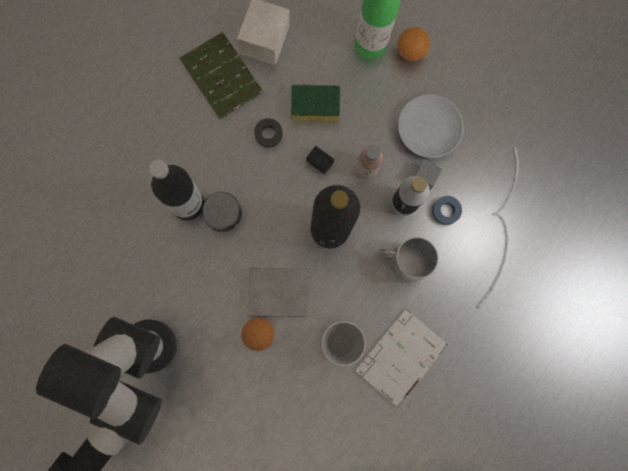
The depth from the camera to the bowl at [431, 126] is 4.7 feet.
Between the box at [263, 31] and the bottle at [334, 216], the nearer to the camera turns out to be the bottle.
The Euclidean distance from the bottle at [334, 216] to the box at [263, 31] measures 1.7 feet.
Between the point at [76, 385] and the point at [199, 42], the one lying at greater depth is the point at [199, 42].
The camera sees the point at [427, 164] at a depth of 4.5 feet.
